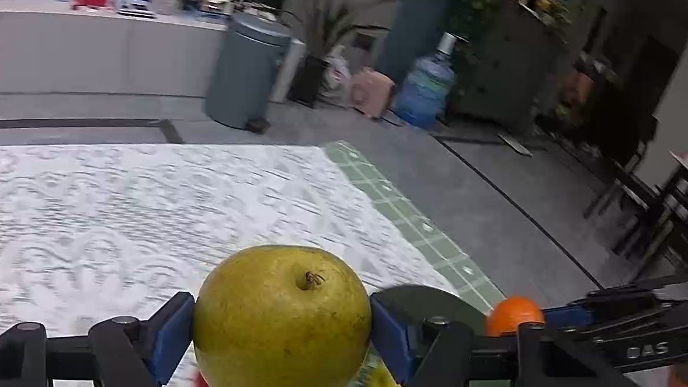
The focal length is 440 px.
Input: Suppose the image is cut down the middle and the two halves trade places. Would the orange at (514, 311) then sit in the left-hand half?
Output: Yes.
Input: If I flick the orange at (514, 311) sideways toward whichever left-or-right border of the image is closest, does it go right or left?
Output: Right.
